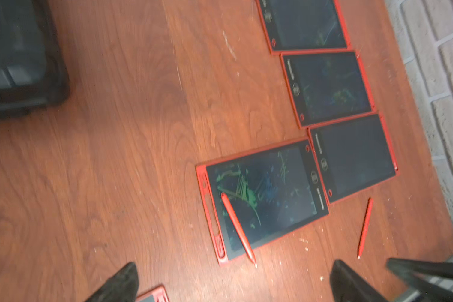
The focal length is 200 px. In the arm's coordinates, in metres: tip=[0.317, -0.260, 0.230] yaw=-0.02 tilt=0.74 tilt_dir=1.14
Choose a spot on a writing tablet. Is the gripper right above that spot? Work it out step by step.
Writing tablet: pixel (269, 181)
Spot straight below the gripper: (185, 218)
Error right in the image ≈ 0.135 m
Error up in the image ≈ 0.052 m
Image right, in the arm's axes = (cos(yaw), sin(yaw)) = (cos(-0.02), sin(-0.02)) = (1.000, -0.020)
Image up, in the arm's axes = (-sin(yaw), cos(yaw)) = (0.020, 1.000)
Move = error right × image right + error up × image up = 0.135 × (1.000, -0.020) + 0.052 × (0.020, 1.000) = (0.136, 0.049) m
New position = tip + move = (0.317, -0.260) + (0.136, 0.049) = (0.453, -0.211) m
Length of the move = √(0.136² + 0.049²) = 0.145 m
Lined up (within 0.02 m)? 0.145 ≥ 0.02, so no
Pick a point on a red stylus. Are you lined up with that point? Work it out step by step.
Red stylus: pixel (223, 195)
Spot straight below the gripper: (185, 218)
Error right in the image ≈ 0.054 m
Error up in the image ≈ 0.030 m
Image right, in the arm's axes = (cos(yaw), sin(yaw)) = (cos(-0.02), sin(-0.02)) = (1.000, -0.020)
Image up, in the arm's axes = (-sin(yaw), cos(yaw)) = (0.020, 1.000)
Move = error right × image right + error up × image up = 0.054 × (1.000, -0.020) + 0.030 × (0.020, 1.000) = (0.055, 0.029) m
New position = tip + move = (0.317, -0.260) + (0.055, 0.029) = (0.372, -0.231) m
Length of the move = √(0.055² + 0.029²) = 0.062 m
Lined up (within 0.02 m)? 0.062 ≥ 0.02, so no
